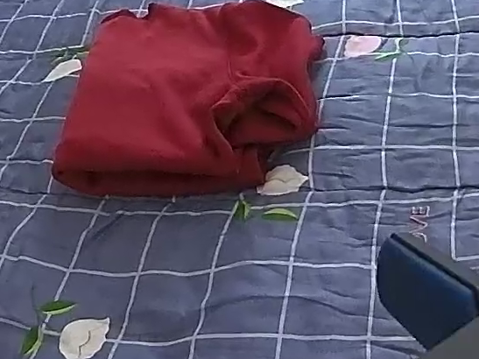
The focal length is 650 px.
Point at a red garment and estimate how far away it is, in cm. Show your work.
Pixel: (186, 100)
Endpoints: (73, 98), (314, 98)
Size in pixels = 314 − 73 = 241 px
Actual size ≈ 24.1 cm
Depth = focal length × actual size / size in pixels = 650 × 24.1 / 241 = 65.0 cm
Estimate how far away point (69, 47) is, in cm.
82.1
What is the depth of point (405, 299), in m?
0.116
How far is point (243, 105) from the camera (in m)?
0.597
